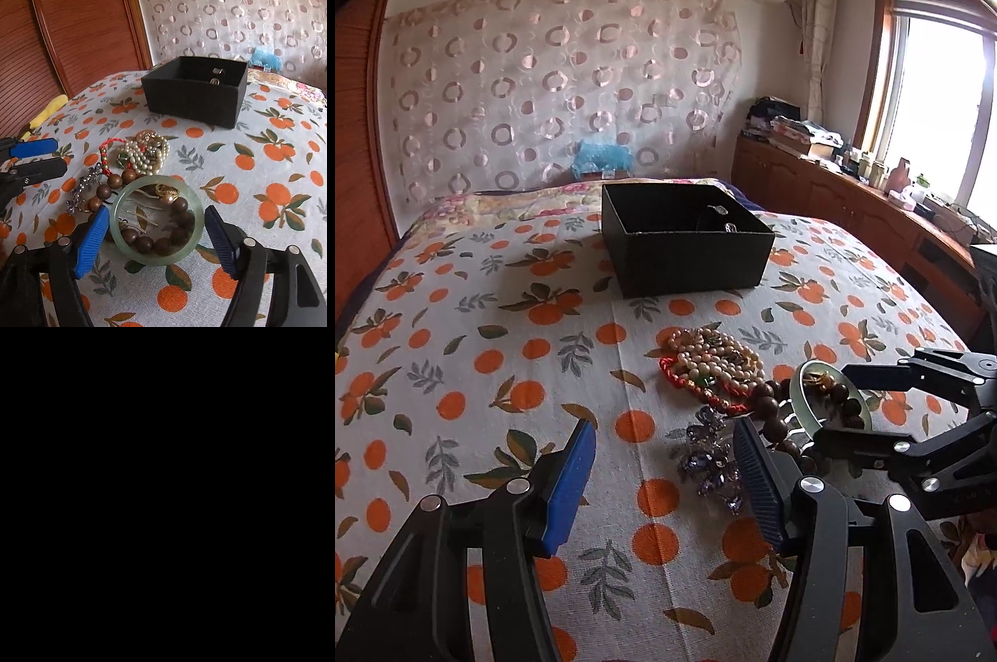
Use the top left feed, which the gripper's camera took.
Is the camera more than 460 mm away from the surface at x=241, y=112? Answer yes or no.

no

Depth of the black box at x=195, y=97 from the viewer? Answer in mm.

It's 184 mm away.

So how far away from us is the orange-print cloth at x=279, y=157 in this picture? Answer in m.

Maybe 0.152 m.

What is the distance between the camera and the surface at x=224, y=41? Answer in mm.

Maybe 1446 mm.

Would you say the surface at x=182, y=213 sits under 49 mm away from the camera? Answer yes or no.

no

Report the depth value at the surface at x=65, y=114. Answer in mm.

The surface at x=65, y=114 sits about 313 mm away.

